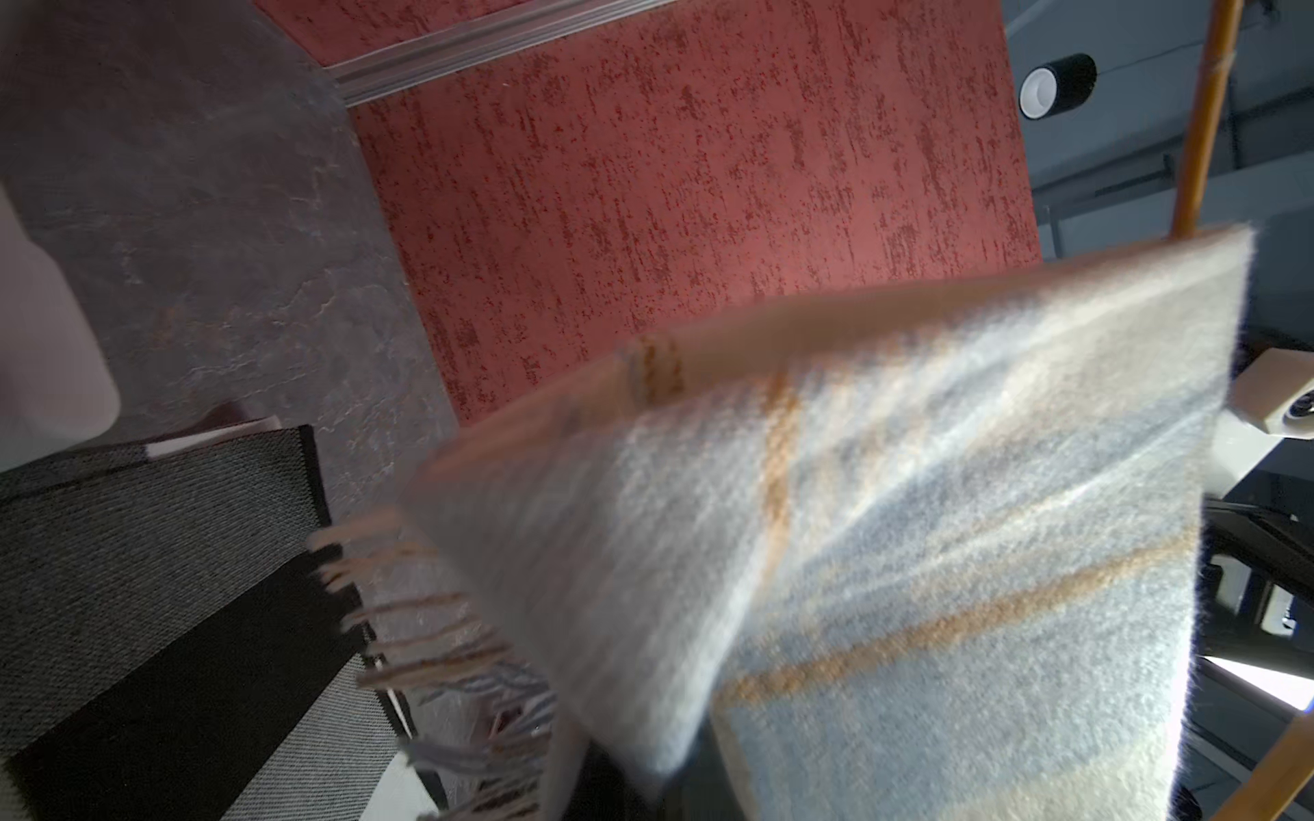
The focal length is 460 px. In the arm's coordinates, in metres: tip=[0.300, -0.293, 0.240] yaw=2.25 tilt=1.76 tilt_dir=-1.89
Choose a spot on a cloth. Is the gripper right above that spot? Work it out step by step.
Cloth: at (969, 534)
Going straight down, the gripper lands: left of the image
Gap right in the image ~ -0.004 m
Gap up in the image ~ -0.010 m
Image right, in the arm's axes = (cos(yaw), sin(yaw)) = (cos(2.25), sin(2.25)) = (-0.628, 0.778)
Image up, in the arm's axes = (-sin(yaw), cos(yaw)) = (-0.778, -0.628)
Move = gap right * image right + gap up * image up = -0.004 * (-0.628, 0.778) + (-0.010) * (-0.778, -0.628) = (0.010, 0.003) m
Goal = tip + move = (0.300, -0.293) + (0.010, 0.003) = (0.310, -0.290) m
Length of the move = sqrt(0.010**2 + 0.003**2) = 0.010 m
Lined up (within 0.02 m)? 0.010 < 0.02, so yes
